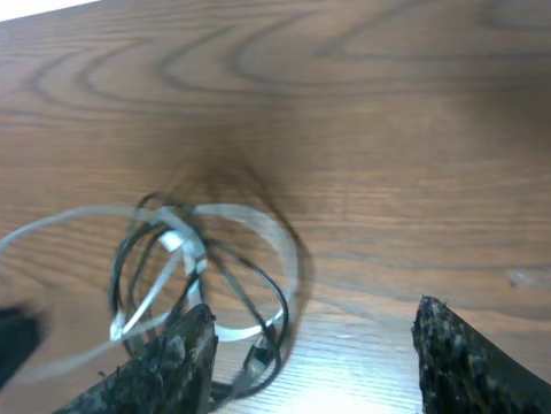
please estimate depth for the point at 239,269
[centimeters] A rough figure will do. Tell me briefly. From the viewpoint of this photo, the point at 239,269 is 36cm away.
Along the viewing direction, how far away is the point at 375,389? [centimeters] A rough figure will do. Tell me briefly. The point at 375,389 lies at roughly 29cm from the camera.
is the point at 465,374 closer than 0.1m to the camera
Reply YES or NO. YES
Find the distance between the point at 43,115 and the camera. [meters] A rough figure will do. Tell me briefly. The z-distance from the camera to the point at 43,115 is 0.49m.
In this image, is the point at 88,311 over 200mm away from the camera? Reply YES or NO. YES
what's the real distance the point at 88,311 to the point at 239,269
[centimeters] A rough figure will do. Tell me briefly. The distance from the point at 88,311 to the point at 239,269 is 19cm.
